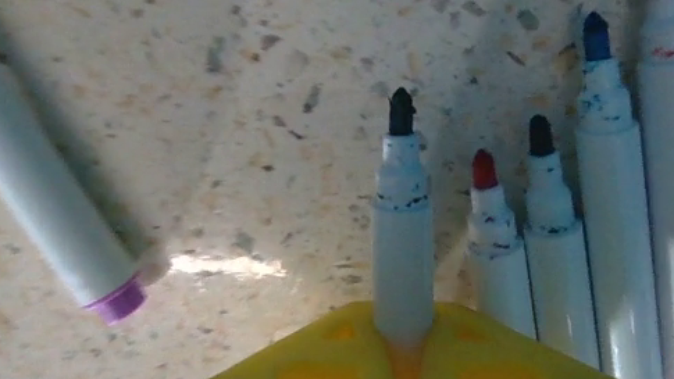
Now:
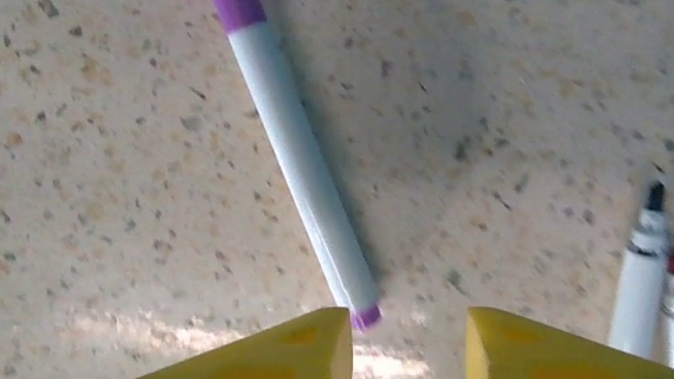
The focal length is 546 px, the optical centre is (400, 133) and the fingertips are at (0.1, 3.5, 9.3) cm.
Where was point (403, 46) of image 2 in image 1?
out of view
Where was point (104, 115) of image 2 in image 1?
out of view
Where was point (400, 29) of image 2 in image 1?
out of view
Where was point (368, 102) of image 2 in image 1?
out of view
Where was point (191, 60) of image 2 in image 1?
out of view
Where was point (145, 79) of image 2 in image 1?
out of view
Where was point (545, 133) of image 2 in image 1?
[332, 21]
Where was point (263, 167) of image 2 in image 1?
out of view
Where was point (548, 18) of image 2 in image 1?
out of view
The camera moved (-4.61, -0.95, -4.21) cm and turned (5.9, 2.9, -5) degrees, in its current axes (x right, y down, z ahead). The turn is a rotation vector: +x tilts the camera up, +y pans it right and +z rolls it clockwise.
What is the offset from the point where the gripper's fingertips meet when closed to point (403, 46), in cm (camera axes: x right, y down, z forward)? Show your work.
In image 1: out of view, so can't triangulate
Depth ≈ 12.1 cm
Right of the camera = (x - centre x) * depth / focal length = (403 - 400) * 12.1 / 546 = 0.1 cm
Down from the camera = (y - centre y) * depth / focal length = (46 - 133) * 12.1 / 546 = -1.9 cm
From the fingertips = (right, down, depth) - fingertips = (0.1, -1.9, 12.1) - (0.1, 3.5, 9.3) = (0.0, -5.4, 2.8) cm
Between the fingers? no
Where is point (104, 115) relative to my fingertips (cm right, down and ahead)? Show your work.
In image 1: out of view, so can't triangulate
Depth ≈ 12.5 cm
Right of the camera = (x - centre x) * depth / focal length = (104 - 400) * 12.5 / 546 = -6.8 cm
Down from the camera = (y - centre y) * depth / focal length = (115 - 133) * 12.5 / 546 = -0.4 cm
From the fingertips = (right, down, depth) - fingertips = (-6.8, -0.4, 12.5) - (0.1, 3.5, 9.3) = (-6.9, -3.9, 3.2) cm
Between the fingers? no
